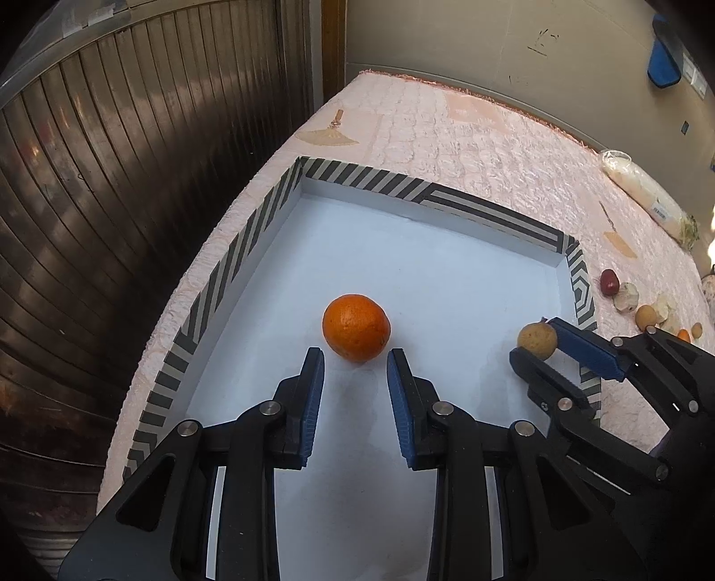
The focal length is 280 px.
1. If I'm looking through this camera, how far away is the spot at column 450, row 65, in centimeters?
The z-distance from the camera to the spot at column 450, row 65 is 46.0 centimeters.
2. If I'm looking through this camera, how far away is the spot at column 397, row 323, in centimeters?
The z-distance from the camera to the spot at column 397, row 323 is 15.6 centimeters.
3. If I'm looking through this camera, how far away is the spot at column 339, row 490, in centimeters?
The z-distance from the camera to the spot at column 339, row 490 is 10.9 centimeters.
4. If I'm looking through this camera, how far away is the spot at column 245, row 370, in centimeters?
The z-distance from the camera to the spot at column 245, row 370 is 13.8 centimeters.
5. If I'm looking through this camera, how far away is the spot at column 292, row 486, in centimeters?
The z-distance from the camera to the spot at column 292, row 486 is 10.8 centimeters.
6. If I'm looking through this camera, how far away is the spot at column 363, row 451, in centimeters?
The z-distance from the camera to the spot at column 363, row 451 is 12.0 centimeters.
